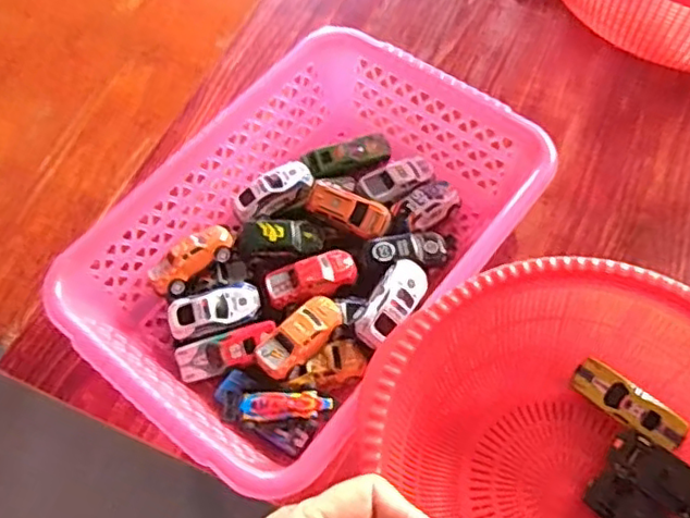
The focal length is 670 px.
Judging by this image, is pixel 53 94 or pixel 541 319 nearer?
pixel 541 319

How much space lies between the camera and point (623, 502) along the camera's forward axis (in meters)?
0.40

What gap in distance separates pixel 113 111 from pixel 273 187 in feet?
0.63

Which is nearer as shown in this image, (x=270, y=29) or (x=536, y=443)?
(x=536, y=443)

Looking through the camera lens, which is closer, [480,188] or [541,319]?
[541,319]

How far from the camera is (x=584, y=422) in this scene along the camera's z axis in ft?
1.43

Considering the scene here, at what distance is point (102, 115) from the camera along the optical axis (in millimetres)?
592

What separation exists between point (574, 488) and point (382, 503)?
197mm

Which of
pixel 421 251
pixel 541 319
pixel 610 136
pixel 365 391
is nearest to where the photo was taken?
pixel 365 391

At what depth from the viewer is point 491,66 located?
596 millimetres

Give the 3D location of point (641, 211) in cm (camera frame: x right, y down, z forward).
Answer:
(22.8, -3.6, 51.5)

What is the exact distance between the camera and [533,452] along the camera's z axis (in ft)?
1.41

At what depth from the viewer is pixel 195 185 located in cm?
48.3

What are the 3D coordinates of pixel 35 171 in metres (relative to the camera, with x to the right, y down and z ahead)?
(-0.260, -0.074, 0.562)

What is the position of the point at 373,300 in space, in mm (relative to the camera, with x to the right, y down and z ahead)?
(19, 27, 442)

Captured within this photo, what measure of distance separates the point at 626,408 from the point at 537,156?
6.83 inches

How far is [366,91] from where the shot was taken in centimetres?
53.6

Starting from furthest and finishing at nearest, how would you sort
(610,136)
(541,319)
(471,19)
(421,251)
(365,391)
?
1. (471,19)
2. (610,136)
3. (421,251)
4. (541,319)
5. (365,391)

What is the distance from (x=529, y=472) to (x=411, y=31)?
40.1 centimetres

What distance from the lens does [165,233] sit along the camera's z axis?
482mm

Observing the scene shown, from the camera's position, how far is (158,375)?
16.58 inches

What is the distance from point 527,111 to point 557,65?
6.2cm

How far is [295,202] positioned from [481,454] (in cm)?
22.2
